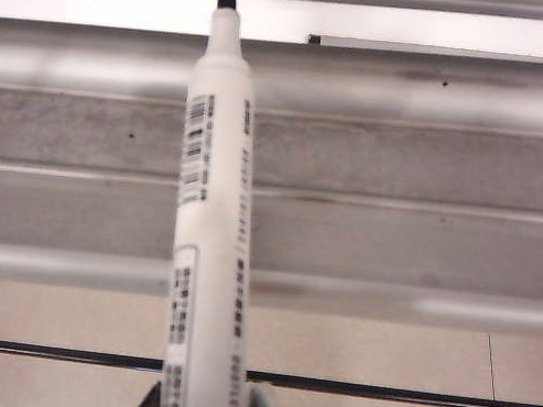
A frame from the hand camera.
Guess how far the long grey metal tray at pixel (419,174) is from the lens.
Close to 12.8 cm.
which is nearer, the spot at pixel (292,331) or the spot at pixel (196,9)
Pretty sure it's the spot at pixel (196,9).
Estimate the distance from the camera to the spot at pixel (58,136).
Roughly 12.9 cm from the viewpoint.
